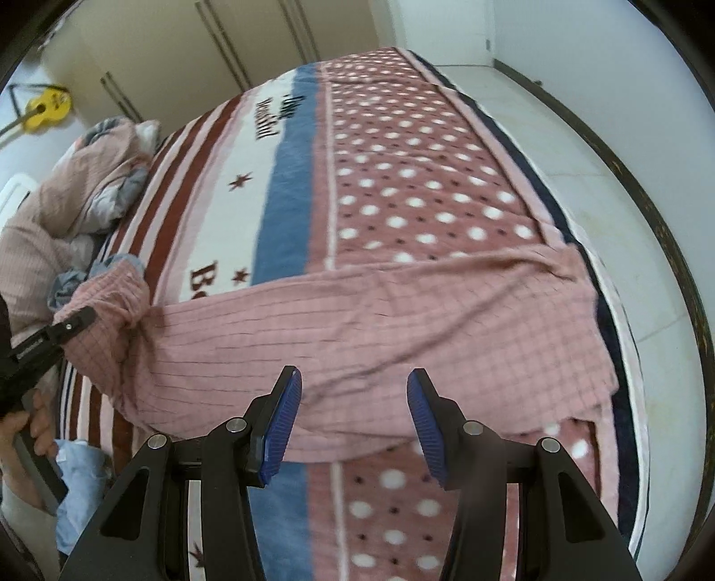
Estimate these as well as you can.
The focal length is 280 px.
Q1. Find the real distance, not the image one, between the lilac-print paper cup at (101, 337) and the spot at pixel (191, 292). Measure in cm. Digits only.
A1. not in this picture

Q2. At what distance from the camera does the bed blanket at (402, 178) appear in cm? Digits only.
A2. 34.3

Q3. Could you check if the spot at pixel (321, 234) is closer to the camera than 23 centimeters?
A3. no

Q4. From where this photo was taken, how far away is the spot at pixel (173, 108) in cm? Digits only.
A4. 116.8

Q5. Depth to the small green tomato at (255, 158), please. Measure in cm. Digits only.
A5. not in frame

